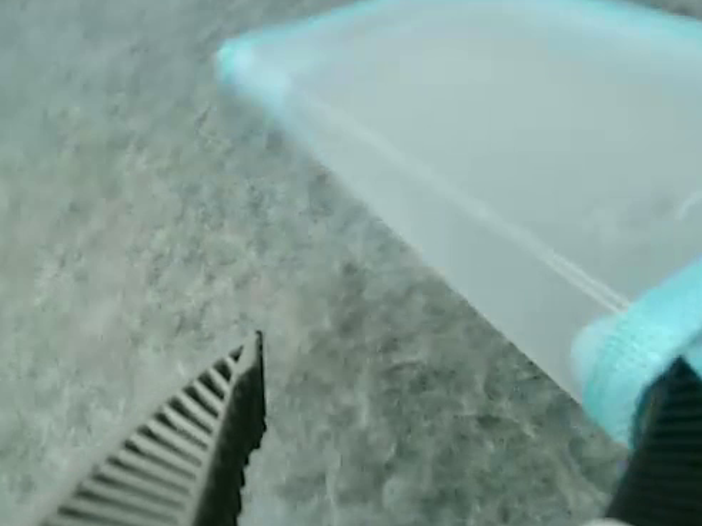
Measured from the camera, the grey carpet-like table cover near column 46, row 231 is 9 inches away.
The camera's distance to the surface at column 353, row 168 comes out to 9 inches.
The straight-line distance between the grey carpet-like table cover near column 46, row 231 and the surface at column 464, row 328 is 6 inches.
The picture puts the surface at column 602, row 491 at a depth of 7 inches.
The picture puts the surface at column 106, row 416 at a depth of 8 inches.
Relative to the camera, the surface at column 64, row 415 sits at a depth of 8 inches.
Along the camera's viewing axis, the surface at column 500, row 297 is 8 inches out.
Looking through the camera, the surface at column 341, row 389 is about 8 inches away.
